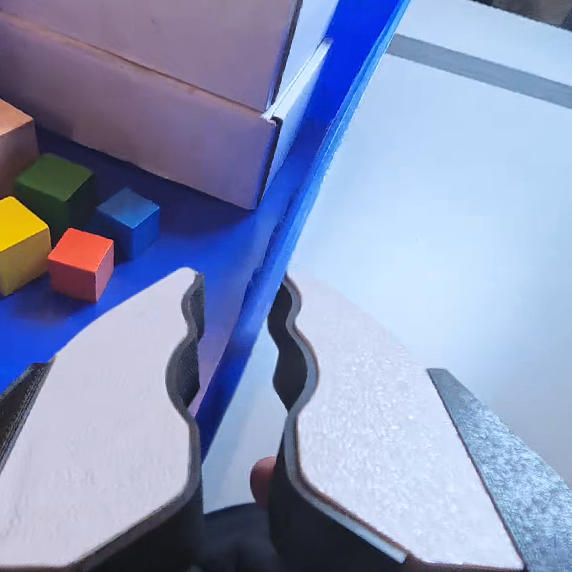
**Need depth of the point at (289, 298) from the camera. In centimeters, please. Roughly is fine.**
roughly 12 centimeters

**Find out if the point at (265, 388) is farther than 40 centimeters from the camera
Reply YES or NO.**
NO

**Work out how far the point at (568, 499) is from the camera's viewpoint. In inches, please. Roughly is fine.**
roughly 3 inches

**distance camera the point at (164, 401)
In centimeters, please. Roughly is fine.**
roughly 8 centimeters

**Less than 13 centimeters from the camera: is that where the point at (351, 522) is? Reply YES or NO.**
YES

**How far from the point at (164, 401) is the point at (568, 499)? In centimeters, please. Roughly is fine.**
roughly 6 centimeters

